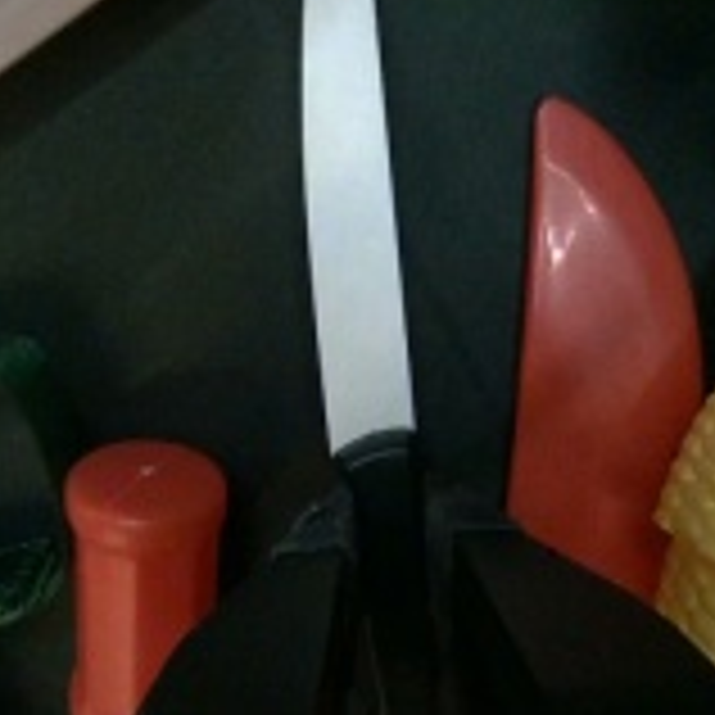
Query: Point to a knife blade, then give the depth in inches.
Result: [346, 174], 5.0 inches
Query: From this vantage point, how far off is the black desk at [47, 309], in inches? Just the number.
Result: 5.4
